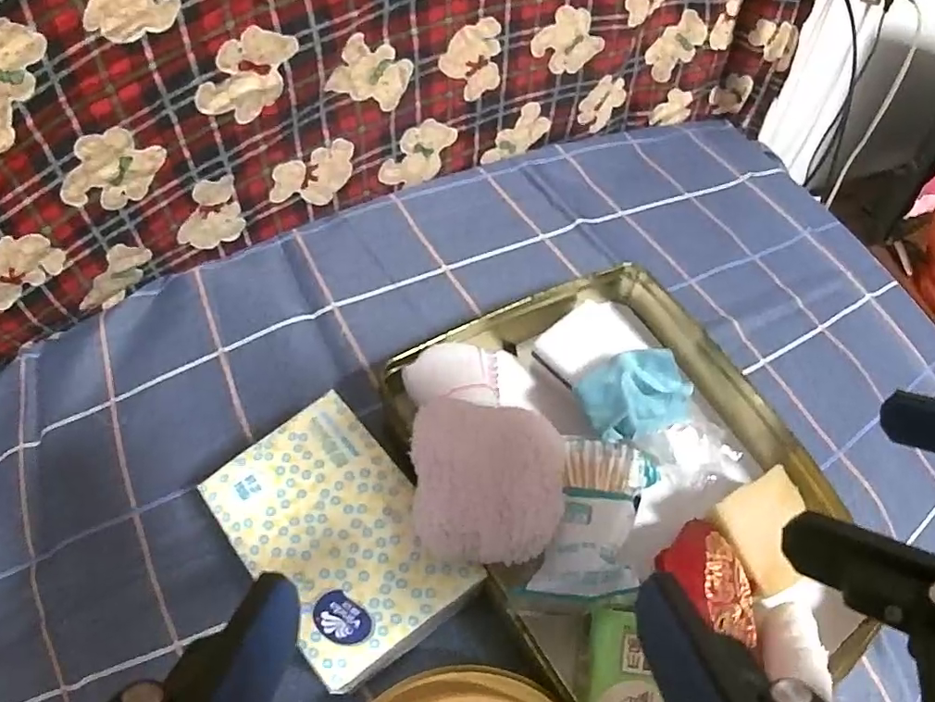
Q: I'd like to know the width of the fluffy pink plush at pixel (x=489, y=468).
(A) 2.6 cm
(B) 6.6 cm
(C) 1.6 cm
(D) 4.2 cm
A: B
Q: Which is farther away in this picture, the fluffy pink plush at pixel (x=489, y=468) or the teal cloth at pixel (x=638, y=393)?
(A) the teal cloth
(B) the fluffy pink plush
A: A
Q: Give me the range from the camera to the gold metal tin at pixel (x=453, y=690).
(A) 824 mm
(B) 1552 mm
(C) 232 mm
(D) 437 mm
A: C
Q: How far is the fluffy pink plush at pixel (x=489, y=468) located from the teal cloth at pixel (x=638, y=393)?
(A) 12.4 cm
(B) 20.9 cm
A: A
